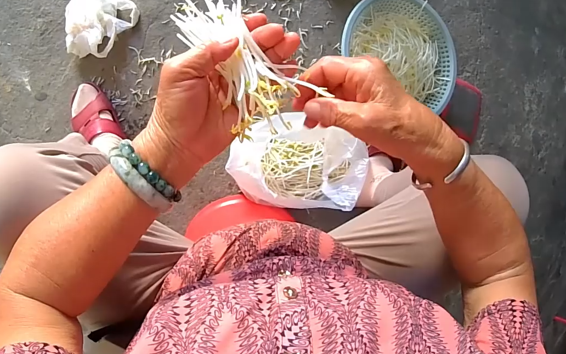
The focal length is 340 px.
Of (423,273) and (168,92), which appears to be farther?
(423,273)

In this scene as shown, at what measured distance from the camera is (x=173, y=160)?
0.256 meters

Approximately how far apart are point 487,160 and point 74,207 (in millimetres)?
465

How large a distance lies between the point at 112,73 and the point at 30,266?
542mm

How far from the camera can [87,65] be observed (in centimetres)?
61.6

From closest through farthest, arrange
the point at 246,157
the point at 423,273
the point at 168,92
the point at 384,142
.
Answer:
the point at 168,92
the point at 384,142
the point at 423,273
the point at 246,157

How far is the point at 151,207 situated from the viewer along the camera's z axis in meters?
0.253

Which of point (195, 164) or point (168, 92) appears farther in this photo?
point (195, 164)

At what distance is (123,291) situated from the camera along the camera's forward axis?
333 millimetres

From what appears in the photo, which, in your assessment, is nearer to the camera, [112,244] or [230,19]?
[112,244]

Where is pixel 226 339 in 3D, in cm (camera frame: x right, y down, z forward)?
(-3.5, 11.8, 22.0)

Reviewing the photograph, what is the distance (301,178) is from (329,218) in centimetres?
12.5

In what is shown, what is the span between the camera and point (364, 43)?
67.6cm

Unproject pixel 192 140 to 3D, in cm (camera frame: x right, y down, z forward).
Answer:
(-7.0, -2.8, 25.5)

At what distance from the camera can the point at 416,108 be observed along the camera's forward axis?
0.255 meters

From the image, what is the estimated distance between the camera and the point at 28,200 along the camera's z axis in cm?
23.1

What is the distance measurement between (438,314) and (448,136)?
6.28 inches

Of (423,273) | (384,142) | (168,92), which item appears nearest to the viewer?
(168,92)

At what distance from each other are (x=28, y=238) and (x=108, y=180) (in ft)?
0.290

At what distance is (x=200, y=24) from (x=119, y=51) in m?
0.475

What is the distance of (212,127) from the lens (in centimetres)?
26.5

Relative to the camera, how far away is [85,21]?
56.0 cm

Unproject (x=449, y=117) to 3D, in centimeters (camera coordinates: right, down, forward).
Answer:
(45.8, -14.5, 82.5)
